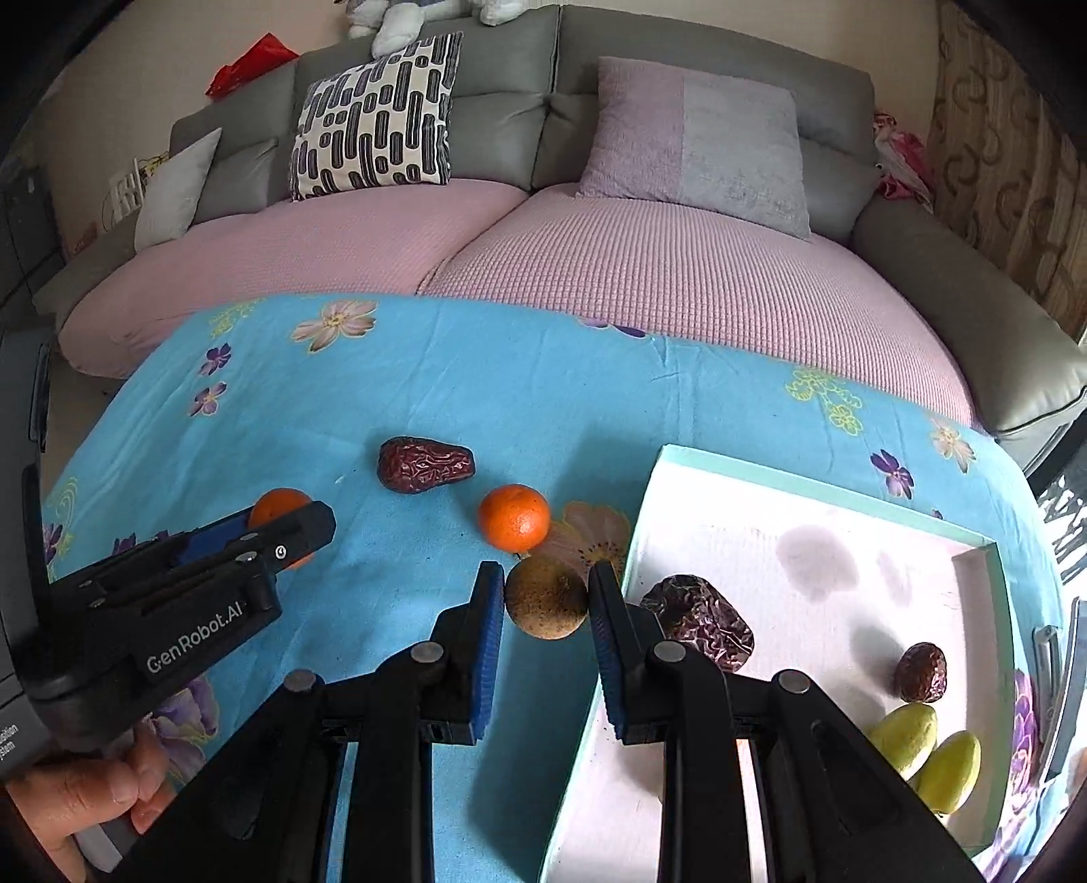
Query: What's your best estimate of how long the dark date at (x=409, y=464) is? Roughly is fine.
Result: Around 5 cm.
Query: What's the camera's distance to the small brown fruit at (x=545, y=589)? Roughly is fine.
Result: Around 11 cm.
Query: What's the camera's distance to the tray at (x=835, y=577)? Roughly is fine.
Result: Around 19 cm.
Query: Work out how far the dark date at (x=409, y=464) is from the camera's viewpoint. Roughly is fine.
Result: Around 22 cm.
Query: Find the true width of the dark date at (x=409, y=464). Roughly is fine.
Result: Around 3 cm.
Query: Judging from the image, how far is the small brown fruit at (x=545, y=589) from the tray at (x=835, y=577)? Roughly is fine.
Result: Around 19 cm.
